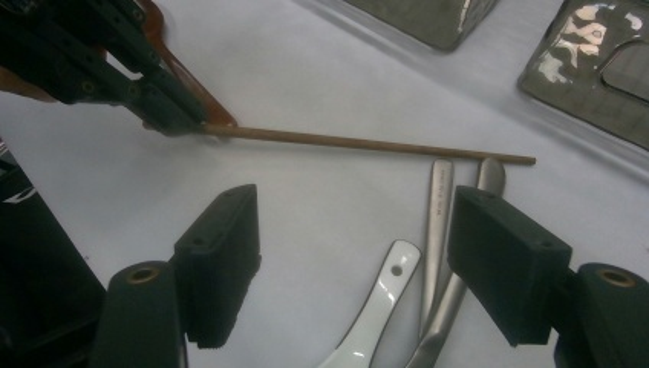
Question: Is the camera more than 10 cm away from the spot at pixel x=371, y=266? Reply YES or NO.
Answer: YES

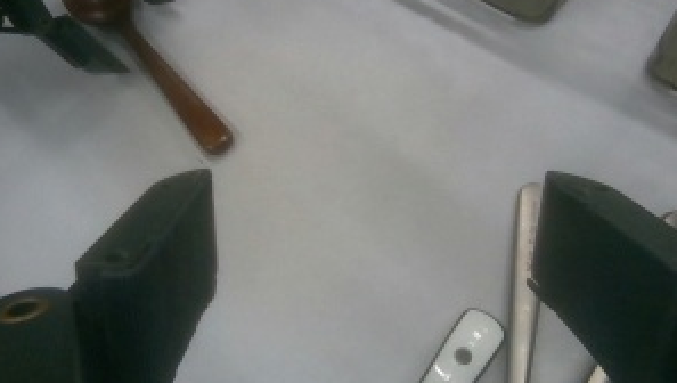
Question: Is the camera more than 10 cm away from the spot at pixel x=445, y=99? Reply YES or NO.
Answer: YES

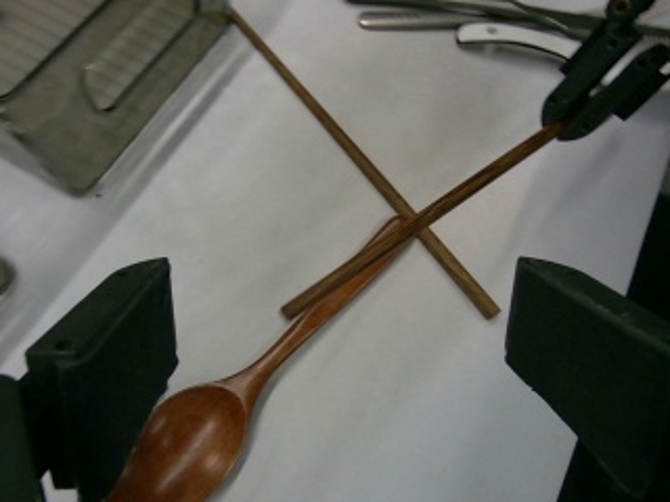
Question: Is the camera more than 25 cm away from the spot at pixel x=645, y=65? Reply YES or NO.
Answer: NO

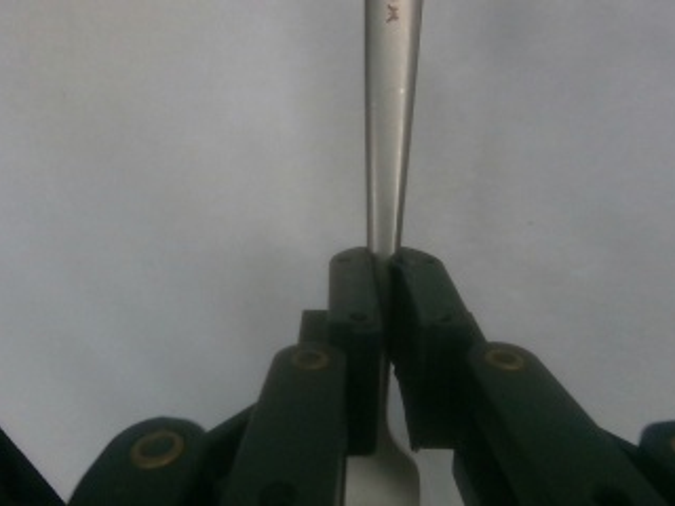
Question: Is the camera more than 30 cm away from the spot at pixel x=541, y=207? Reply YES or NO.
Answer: NO

